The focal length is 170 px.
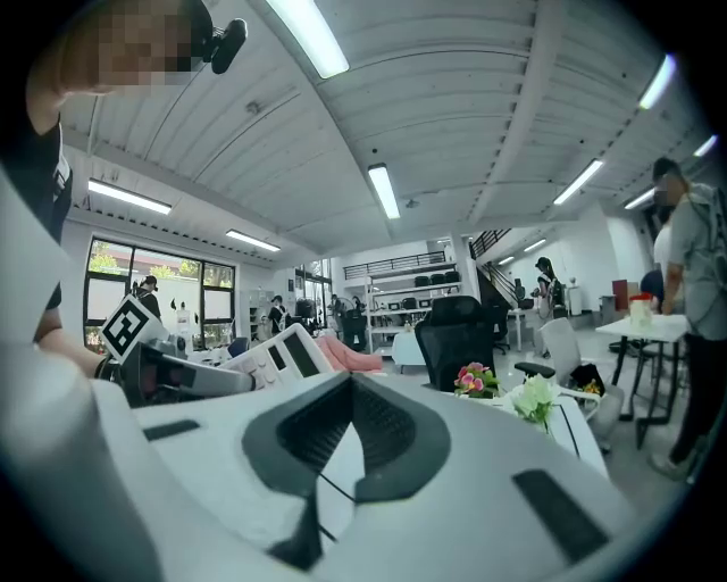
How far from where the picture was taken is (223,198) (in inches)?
77.49

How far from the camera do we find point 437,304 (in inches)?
38.10

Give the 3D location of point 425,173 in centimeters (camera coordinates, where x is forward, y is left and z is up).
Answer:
(201.3, -96.9, 162.8)

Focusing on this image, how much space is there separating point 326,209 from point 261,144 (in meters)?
1.459

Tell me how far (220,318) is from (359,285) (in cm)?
349.7

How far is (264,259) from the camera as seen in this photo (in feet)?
14.411

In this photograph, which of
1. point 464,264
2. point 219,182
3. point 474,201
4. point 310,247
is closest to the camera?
point 219,182

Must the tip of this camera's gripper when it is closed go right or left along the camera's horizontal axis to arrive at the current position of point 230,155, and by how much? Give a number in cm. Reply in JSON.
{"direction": "left", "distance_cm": 138.0}

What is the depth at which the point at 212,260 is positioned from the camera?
332.2 cm

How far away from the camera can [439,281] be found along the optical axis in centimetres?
310.1

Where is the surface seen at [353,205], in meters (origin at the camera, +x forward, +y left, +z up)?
(2.645, 0.027, 1.405)

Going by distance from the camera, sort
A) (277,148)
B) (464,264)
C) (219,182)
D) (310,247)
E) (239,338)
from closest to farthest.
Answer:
(277,148) → (219,182) → (239,338) → (464,264) → (310,247)

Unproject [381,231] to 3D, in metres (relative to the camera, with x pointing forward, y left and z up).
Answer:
(3.615, -0.559, 1.300)

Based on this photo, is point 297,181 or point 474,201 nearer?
point 297,181

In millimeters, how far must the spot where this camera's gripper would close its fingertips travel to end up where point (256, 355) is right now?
119

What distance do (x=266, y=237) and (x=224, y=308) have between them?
2.067m

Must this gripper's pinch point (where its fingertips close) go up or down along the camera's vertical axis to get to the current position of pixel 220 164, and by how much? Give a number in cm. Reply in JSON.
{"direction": "up", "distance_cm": 152.7}

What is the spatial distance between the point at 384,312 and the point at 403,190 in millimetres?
2206

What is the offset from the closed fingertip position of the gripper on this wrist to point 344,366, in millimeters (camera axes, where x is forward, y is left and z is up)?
(1645, 108, -762)

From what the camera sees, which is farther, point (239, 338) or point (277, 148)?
point (239, 338)

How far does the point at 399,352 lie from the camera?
2492 mm

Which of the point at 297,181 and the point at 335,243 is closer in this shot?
the point at 297,181

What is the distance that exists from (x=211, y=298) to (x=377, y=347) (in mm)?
4014

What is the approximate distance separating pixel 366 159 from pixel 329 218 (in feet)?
4.513

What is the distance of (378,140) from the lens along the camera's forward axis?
1.513m

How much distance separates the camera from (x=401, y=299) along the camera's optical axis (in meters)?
3.423

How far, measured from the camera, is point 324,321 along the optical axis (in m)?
4.236
